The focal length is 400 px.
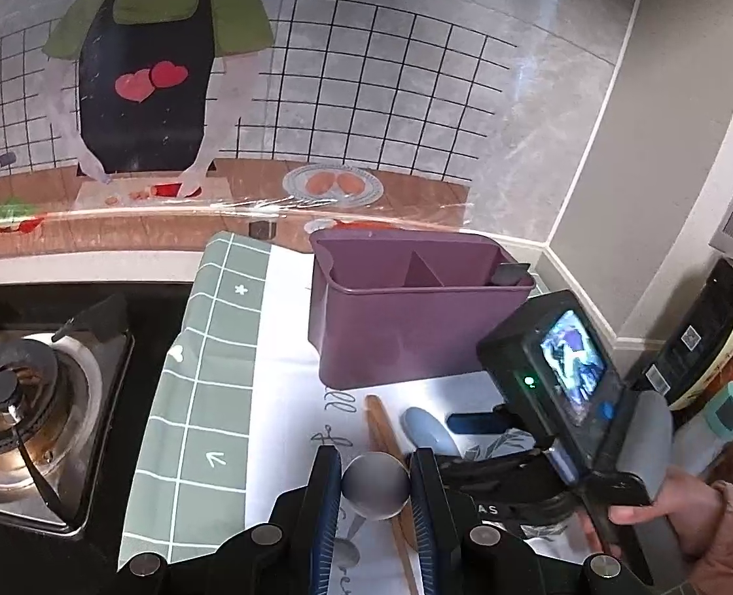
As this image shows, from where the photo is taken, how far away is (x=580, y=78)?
1.291 feet

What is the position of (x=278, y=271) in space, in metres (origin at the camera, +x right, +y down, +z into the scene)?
(-0.099, -0.030, 0.450)

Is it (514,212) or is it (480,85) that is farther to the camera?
(514,212)

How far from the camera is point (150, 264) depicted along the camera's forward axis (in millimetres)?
432

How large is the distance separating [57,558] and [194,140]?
0.415 m

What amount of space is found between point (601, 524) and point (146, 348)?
1.219ft

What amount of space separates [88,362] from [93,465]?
0.349 ft

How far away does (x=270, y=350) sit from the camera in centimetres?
35.7

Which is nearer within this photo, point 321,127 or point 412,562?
point 412,562

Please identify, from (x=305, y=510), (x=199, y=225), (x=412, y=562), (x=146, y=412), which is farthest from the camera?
(x=199, y=225)

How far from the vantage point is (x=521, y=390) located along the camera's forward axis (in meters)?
0.169

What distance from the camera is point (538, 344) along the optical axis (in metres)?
0.172

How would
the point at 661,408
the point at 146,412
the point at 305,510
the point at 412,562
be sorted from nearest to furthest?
the point at 305,510 → the point at 661,408 → the point at 412,562 → the point at 146,412

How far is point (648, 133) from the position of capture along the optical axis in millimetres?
349

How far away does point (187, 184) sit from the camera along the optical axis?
1.404 feet

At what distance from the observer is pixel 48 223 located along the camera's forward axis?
39.9 centimetres

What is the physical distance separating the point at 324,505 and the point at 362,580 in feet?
0.593

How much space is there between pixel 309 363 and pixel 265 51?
320mm

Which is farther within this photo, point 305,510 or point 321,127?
point 321,127

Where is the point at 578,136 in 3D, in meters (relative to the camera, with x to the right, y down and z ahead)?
(0.271, -0.220, 0.445)

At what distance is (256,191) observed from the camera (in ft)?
1.479

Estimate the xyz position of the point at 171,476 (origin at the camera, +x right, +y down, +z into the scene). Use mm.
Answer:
(-136, 119, 234)

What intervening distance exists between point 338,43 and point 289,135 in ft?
0.380
